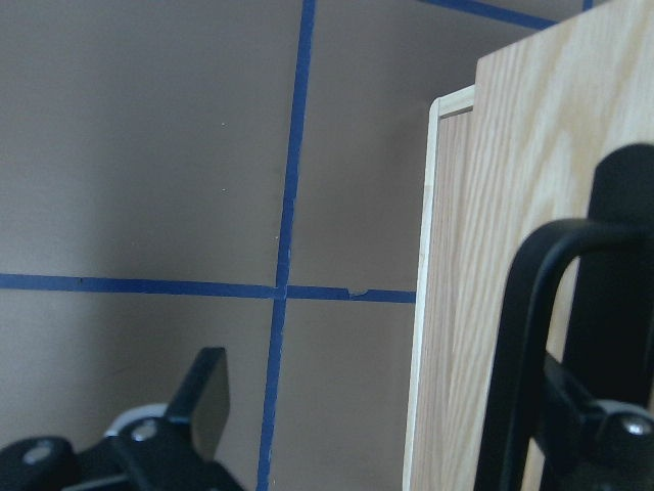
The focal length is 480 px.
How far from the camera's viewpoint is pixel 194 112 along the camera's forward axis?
330 millimetres

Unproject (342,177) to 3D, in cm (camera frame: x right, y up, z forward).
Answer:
(0.6, 5.0, 36.3)

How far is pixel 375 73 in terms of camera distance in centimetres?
35.9

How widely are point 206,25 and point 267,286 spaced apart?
187 mm

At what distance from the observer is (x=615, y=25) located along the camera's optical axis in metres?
0.17

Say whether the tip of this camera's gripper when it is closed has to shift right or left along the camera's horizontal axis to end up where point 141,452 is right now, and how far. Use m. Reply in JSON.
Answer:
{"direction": "left", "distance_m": 0.049}

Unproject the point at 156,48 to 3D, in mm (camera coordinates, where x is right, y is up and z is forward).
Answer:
(-119, 130, 319)

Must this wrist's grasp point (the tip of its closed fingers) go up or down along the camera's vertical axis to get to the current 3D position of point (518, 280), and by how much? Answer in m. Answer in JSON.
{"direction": "up", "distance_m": 0.029}

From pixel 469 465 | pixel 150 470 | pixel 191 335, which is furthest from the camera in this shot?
pixel 191 335

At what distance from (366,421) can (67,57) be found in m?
0.34

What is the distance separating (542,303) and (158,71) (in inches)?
11.55

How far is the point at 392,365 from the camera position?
0.39 m

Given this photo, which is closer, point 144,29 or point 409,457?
point 144,29

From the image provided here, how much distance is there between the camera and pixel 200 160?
1.098 ft

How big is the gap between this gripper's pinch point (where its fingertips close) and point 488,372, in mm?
120

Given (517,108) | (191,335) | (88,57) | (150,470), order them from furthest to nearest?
(191,335) → (88,57) → (517,108) → (150,470)

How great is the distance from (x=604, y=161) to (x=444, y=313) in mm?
205

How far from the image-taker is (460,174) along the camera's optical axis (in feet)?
1.08

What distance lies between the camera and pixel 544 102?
8.12 inches

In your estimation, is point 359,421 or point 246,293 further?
point 359,421

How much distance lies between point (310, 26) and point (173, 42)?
0.10 meters

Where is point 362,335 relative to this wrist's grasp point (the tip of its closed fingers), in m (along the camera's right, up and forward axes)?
(0.010, -0.034, 0.224)

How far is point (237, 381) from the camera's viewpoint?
361 millimetres

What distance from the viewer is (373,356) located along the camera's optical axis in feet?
1.27

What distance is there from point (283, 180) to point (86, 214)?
0.14 metres

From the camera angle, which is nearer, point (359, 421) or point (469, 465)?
point (469, 465)

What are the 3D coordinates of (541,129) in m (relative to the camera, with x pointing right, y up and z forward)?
(0.089, 0.050, 0.207)
